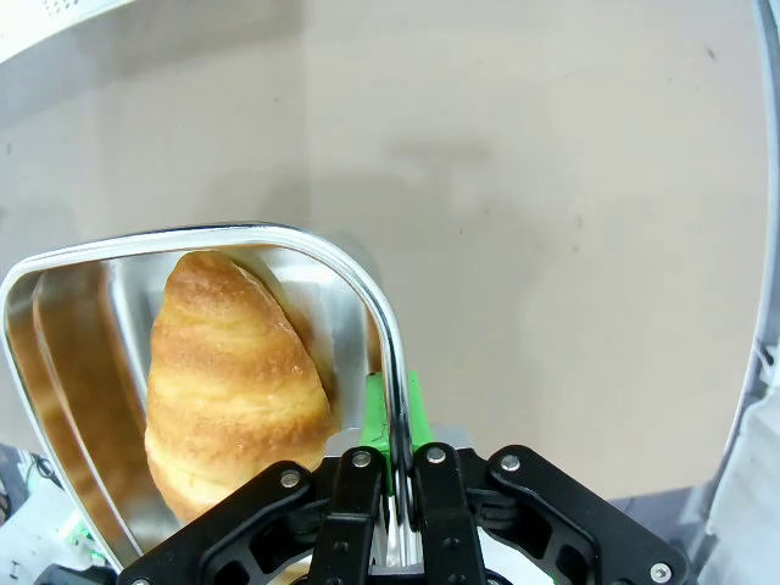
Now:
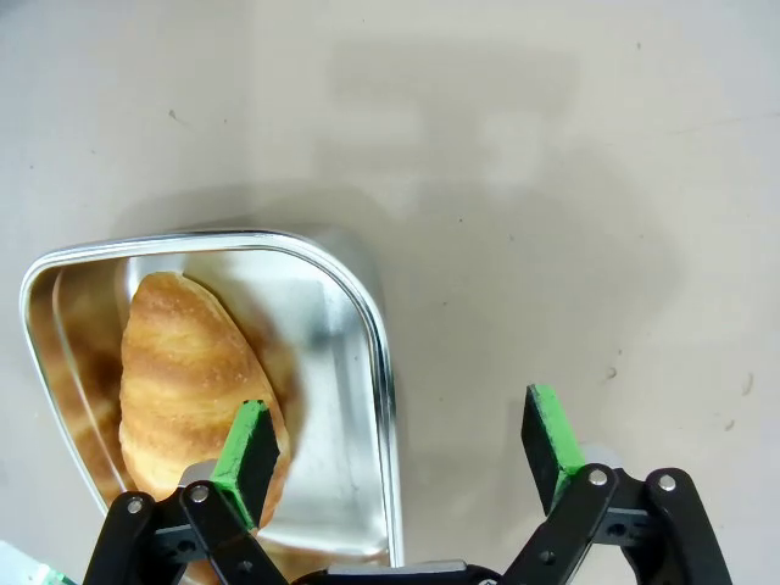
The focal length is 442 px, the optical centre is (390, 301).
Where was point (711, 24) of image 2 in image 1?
[516, 47]
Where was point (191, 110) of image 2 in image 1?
[287, 100]
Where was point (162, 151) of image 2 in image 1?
[272, 117]
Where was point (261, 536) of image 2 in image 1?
hidden
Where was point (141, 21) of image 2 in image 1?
[261, 59]
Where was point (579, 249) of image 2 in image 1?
[458, 151]
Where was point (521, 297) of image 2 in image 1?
[433, 174]
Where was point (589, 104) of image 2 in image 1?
[455, 90]
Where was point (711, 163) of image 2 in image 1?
[520, 108]
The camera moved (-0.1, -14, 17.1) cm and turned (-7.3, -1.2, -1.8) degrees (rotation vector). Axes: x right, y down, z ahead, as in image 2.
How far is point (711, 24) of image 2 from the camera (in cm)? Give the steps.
In image 1: (516, 47)
Lens distortion: too large to triangulate
Depth ≈ 10.6 cm
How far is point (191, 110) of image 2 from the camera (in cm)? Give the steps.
In image 1: (287, 100)
Lens distortion: too large to triangulate
Depth ≈ 13.6 cm
